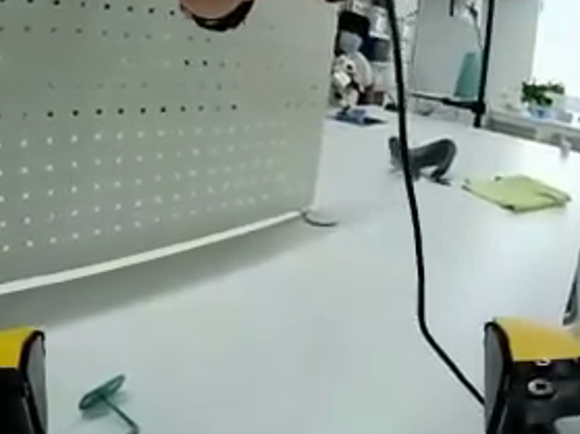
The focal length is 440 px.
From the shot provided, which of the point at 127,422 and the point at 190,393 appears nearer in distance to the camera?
the point at 127,422

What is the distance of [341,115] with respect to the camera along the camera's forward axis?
5.465 ft

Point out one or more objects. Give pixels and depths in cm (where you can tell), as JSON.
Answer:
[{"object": "white table", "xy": [290, 335], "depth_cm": 41.1}, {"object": "loose green hook", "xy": [109, 403], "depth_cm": 28.3}, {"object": "black cable", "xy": [416, 223]}]

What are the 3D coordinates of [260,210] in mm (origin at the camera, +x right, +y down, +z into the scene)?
(-41, -9, 628)

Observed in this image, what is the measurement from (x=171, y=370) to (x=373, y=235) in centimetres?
40.3

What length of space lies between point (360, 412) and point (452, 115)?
7.380 feet

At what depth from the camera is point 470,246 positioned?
0.65 meters

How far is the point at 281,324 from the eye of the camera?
1.402 ft

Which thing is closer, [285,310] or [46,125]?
[46,125]

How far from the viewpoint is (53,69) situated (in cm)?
33.5

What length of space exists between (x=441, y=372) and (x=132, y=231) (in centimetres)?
35.3

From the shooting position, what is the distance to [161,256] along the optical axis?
0.51 m

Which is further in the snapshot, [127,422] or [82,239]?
[82,239]

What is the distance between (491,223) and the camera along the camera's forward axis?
29.77 inches

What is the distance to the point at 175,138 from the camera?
1.541ft

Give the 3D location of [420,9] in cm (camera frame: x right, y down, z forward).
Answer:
(176.8, -262.5, 509.5)

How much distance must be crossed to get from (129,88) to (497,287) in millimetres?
505

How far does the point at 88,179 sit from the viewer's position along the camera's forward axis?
0.41 m
